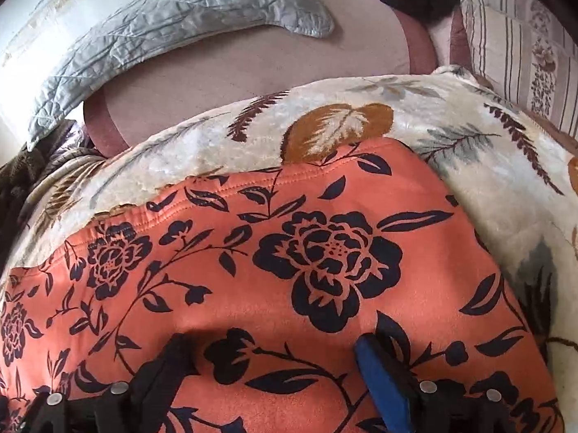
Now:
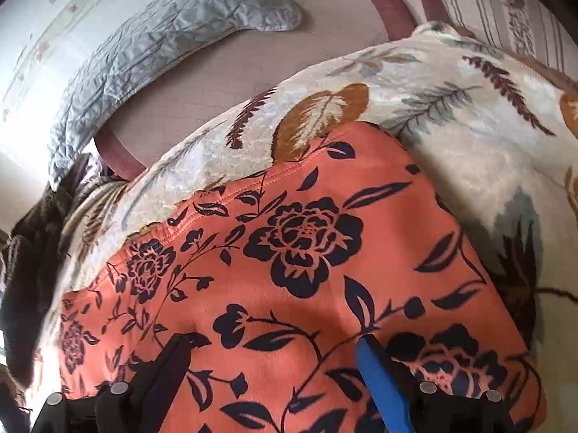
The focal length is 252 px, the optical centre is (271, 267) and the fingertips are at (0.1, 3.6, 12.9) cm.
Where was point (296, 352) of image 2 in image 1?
[319, 397]
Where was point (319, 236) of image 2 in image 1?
[351, 260]
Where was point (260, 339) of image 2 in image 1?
[269, 378]
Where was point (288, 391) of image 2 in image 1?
out of view
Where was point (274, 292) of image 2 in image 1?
[293, 320]
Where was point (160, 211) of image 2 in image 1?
[137, 194]
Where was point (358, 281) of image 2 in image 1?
[392, 318]
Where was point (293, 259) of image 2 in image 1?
[319, 282]
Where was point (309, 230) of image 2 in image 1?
[338, 251]
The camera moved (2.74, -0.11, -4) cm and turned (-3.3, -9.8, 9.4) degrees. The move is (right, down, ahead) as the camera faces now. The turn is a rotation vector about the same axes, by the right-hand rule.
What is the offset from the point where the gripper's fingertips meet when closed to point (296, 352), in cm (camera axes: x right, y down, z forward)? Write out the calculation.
In image 1: (319, 397)
Lens distortion: large, but it mostly cancels out here
With the camera's turn undone = (319, 397) rotated by (3.3, 9.8, -9.4) degrees = (384, 372)
Parallax in x = 384 - 296 = 88 px
Pixels from centre = 384 - 271 = 113 px
Depth = (focal length * move right - pixels from centre * move ahead) / parallax = (252 * 2.74 - 113 * (-4)) / 88 = (690.48 - (-452)) / 88 = 1142.48 / 88 = 13.0 cm
Right of the camera ≈ 1.4 cm
Down from the camera ≈ 4.6 cm
Offset = (right, down, depth) - fingertips = (1.4, 4.6, 13.0) - (0.1, 3.6, 12.9) = (1.3, 1.0, 0.1) cm
Between the fingers? yes
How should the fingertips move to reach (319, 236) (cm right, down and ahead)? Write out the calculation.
In image 1: (351, 260)
Lens distortion: small
With the camera's turn undone = (351, 260) rotated by (3.3, 9.8, -9.4) degrees = (398, 227)
Parallax in x = 398 - 319 = 79 px
Pixels from centre = 398 - 271 = 127 px
Depth = (focal length * move right - pixels from centre * move ahead) / parallax = (252 * 2.74 - 127 * (-4)) / 79 = (690.48 - (-508)) / 79 = 1198.48 / 79 = 15.2 cm
Right of the camera = (x - centre x) * depth / focal length = (319 - 271) * 15.2 / 252 = 2.9 cm
Down from the camera = (y - centre y) * depth / focal length = (236 - 267) * 15.2 / 252 = -1.9 cm
Offset = (right, down, depth) - fingertips = (2.9, -1.9, 15.2) - (0.1, 3.6, 12.9) = (2.8, -5.5, 2.3) cm
Between the fingers? no
